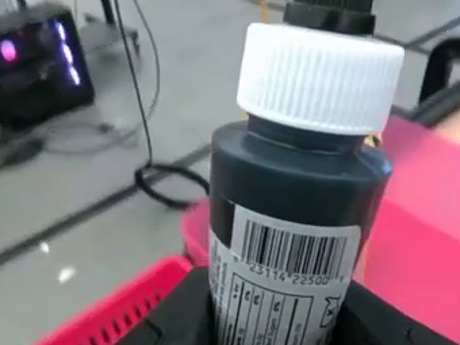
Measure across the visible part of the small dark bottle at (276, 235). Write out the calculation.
Actual span ≈ 2.7 cm
Edge pixels: (211, 228), (361, 245)
Span in pixels = √((361 - 211)² + (245 - 228)²) = 151 px
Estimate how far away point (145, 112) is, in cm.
214.4
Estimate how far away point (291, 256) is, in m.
0.07
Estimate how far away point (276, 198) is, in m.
0.07
